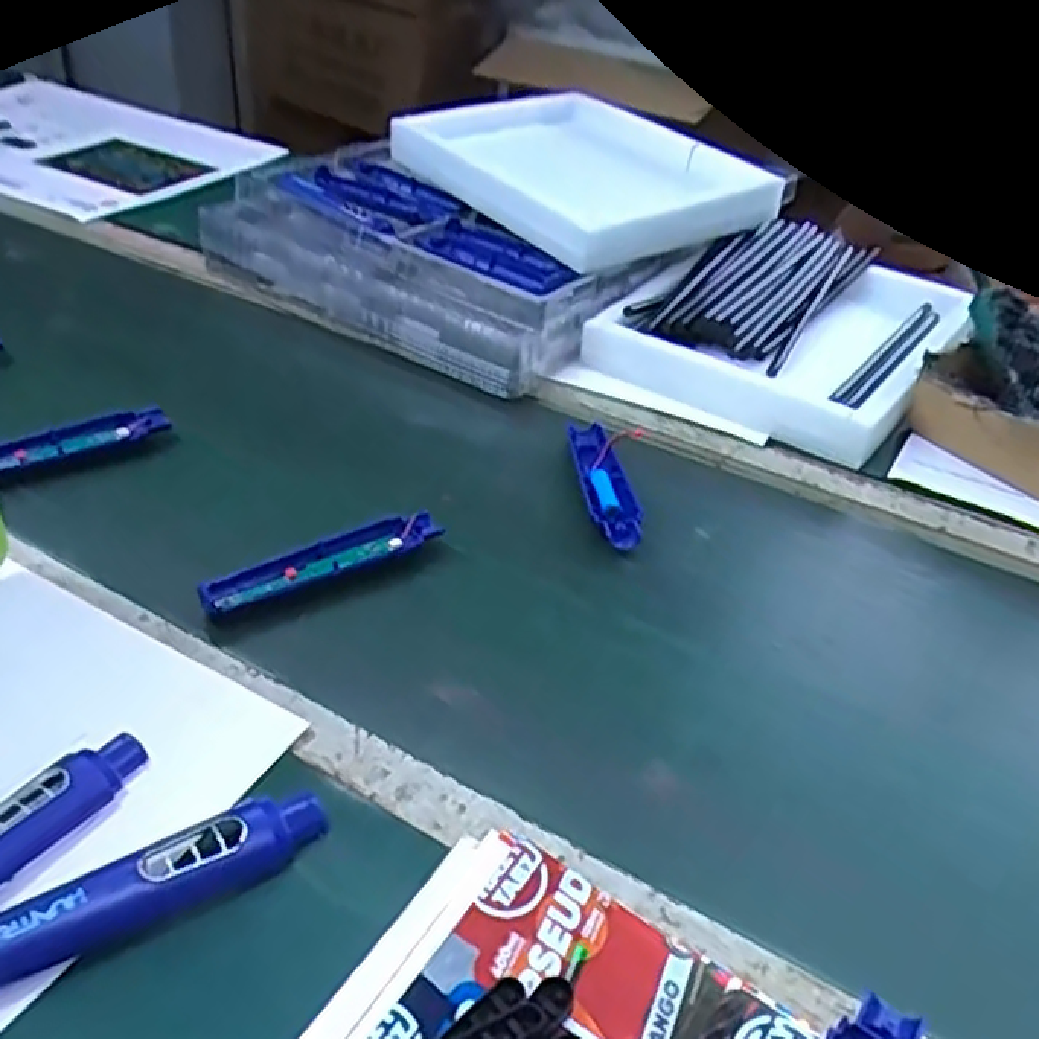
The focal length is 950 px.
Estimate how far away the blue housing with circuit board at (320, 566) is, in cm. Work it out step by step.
Opposite edges: (200, 605), (435, 523)
Actual size ≈ 17.4 cm
Size in the image = √((435 - 200)² + (605 - 523)²) = 249 px
Distance = focal length · actual size / size in the image = 950 · 17.4 / 249 = 66.4 cm
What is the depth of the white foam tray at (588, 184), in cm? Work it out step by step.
Opposite edges: (391, 121), (785, 186)
Actual size ≈ 45.5 cm
Size in the image = √((785 - 391)² + (186 - 121)²) = 399 px
Distance = focal length · actual size / size in the image = 950 · 45.5 / 399 = 108.3 cm
